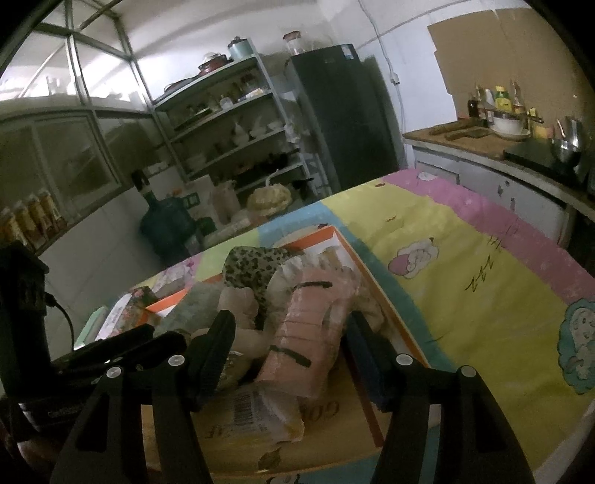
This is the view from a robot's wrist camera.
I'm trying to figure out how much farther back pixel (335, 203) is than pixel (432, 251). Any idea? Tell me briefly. Pixel (335, 203) is 19.3 centimetres farther back.
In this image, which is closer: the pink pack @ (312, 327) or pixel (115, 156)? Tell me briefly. Should be the pink pack @ (312, 327).
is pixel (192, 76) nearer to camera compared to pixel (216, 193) no
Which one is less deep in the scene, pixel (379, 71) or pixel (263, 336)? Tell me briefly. Pixel (263, 336) is closer to the camera.
